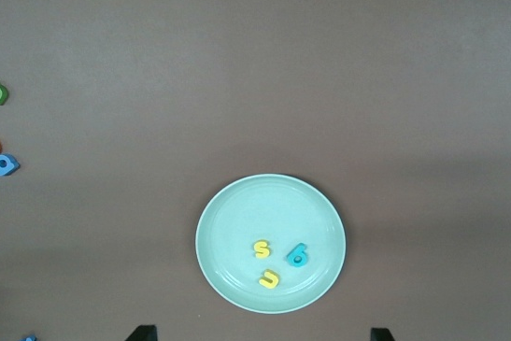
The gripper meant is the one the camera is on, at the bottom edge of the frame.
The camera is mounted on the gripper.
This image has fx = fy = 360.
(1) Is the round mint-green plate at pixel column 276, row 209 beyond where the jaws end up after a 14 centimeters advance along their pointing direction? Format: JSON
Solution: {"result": true}
